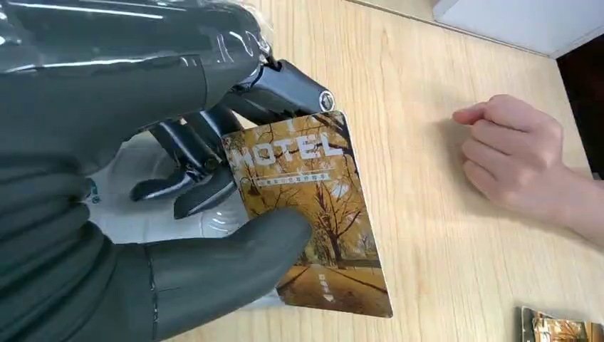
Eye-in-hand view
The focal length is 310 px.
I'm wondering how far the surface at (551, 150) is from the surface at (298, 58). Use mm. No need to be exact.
Roughly 161 mm in a straight line.
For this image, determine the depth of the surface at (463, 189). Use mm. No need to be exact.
Maybe 219 mm.
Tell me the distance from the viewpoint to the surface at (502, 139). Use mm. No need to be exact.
188 mm, roughly.
